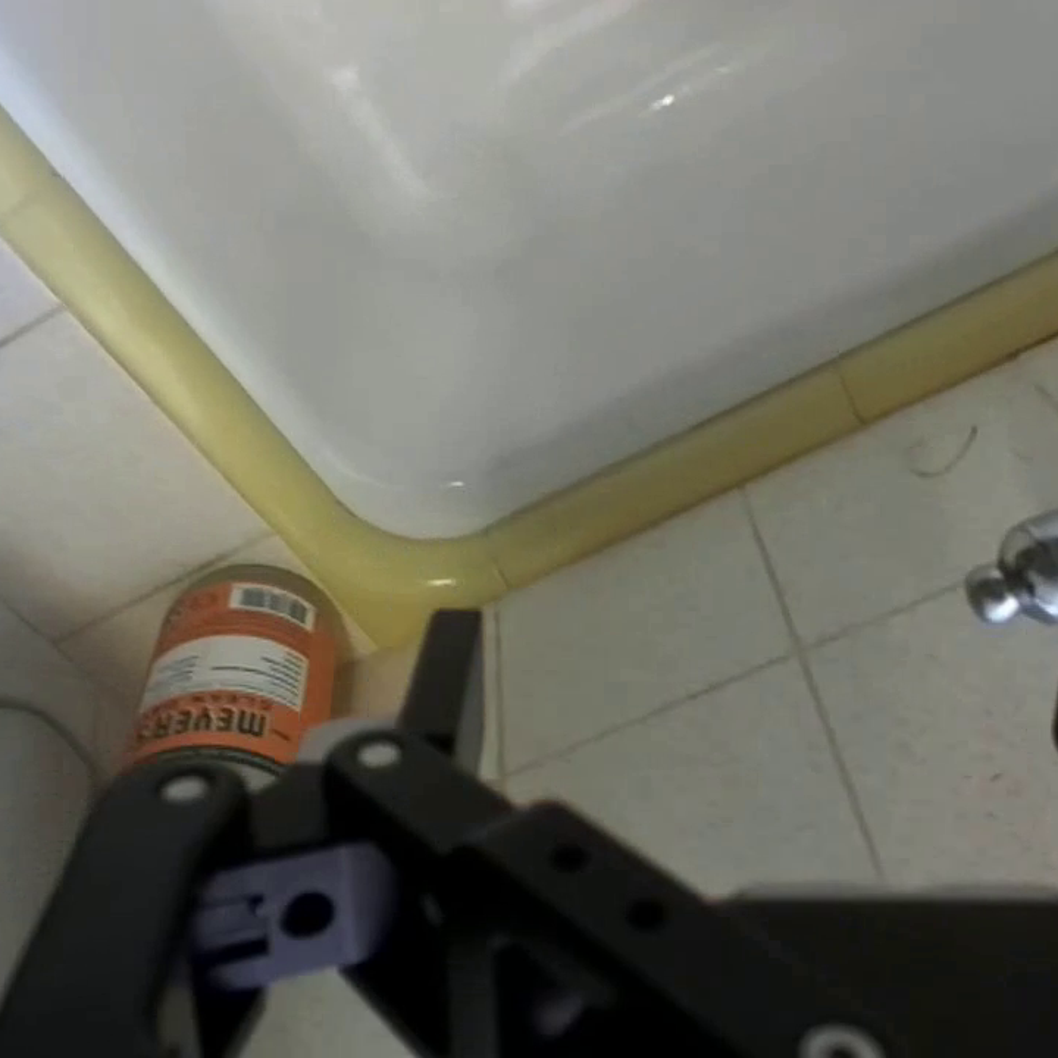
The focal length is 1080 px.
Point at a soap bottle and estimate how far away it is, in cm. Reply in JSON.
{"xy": [241, 667], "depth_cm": 36.7}
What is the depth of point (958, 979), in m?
0.086
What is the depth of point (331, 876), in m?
0.114
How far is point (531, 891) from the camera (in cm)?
8.6
